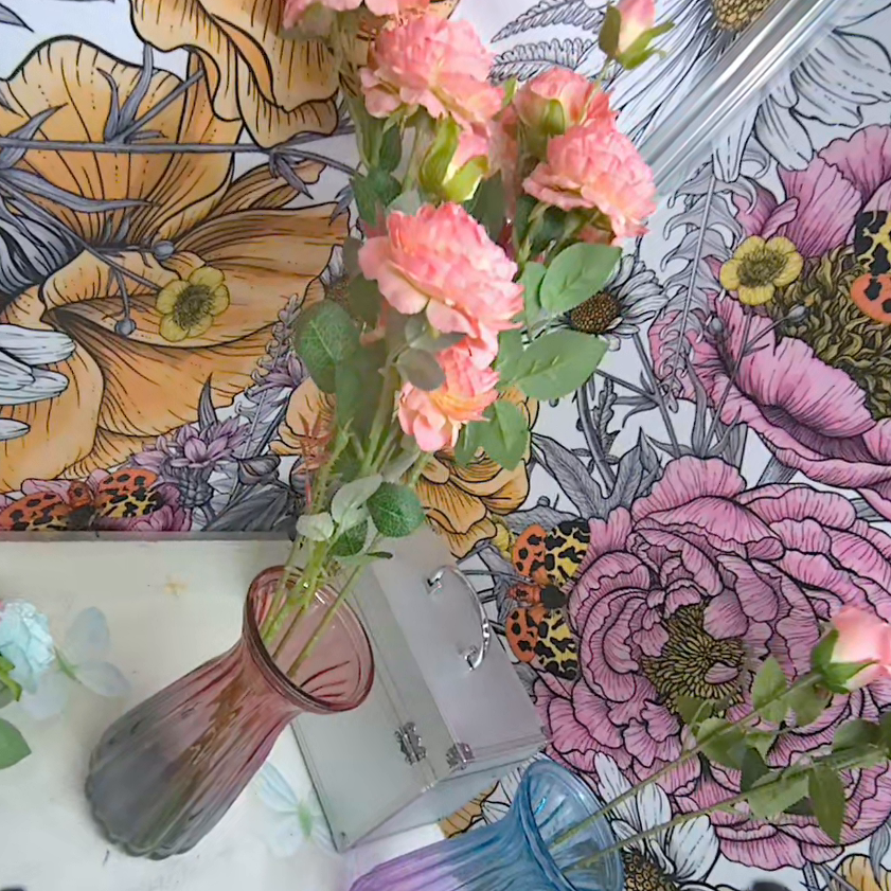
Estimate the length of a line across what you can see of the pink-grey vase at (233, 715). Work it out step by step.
Physical size ≈ 23.3 cm
Edges: (110, 841), (343, 605)
Size in the image = √((343 − 110)² + (841 − 605)²) = 332 px
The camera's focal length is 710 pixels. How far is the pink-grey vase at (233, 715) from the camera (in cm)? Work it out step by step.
Distance from the camera = focal length × physical size / size in the image = 710 × 23.3 / 332 = 49.8 cm
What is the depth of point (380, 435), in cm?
37.5
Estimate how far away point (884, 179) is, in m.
0.599
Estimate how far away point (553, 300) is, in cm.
43.2
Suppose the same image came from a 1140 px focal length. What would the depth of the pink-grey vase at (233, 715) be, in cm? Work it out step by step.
Distance from the camera = focal length × physical size / size in the image = 1140 × 23.3 / 332 = 80.0 cm
